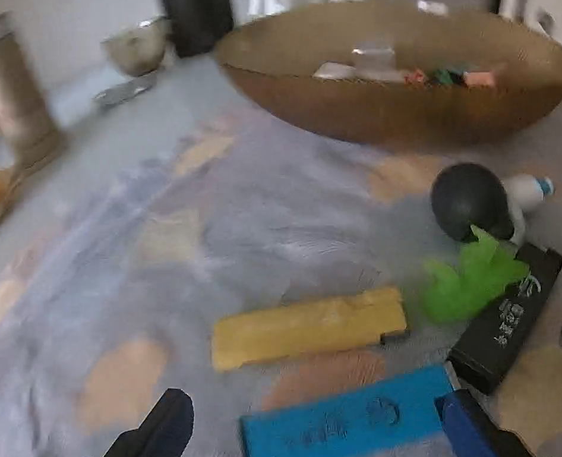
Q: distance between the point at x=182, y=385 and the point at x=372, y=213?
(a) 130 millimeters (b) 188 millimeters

(a)

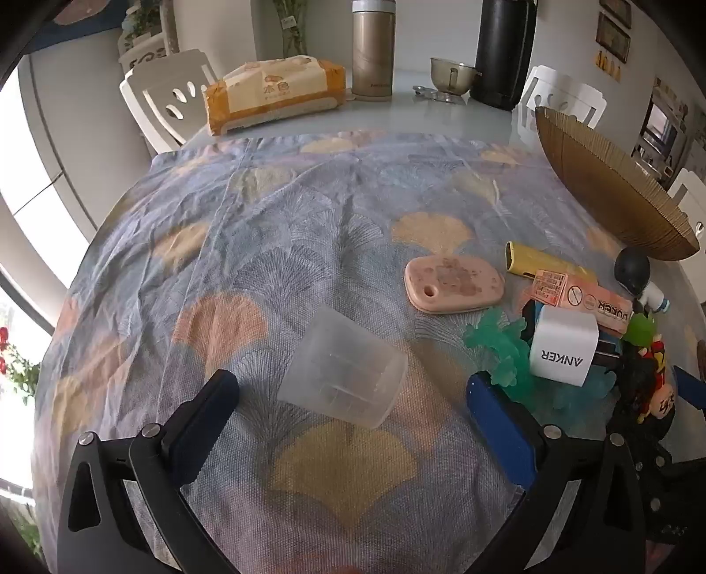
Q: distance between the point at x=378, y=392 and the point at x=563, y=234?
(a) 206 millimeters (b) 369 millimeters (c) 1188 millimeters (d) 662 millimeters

(a)

